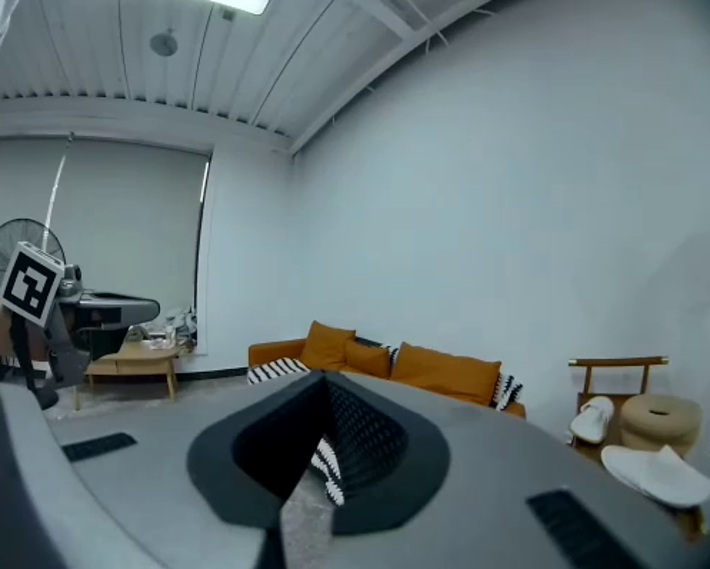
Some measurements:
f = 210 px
The surface at (377, 115): less than 9.1 ft from camera? (yes/no) Answer: Yes
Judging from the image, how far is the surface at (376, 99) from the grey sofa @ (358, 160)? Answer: I don't see the grey sofa anywhere in the frame.
From the camera, how far is the sofa @ (437, 370)? Answer: Around 3.3 ft
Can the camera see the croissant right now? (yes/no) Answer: No
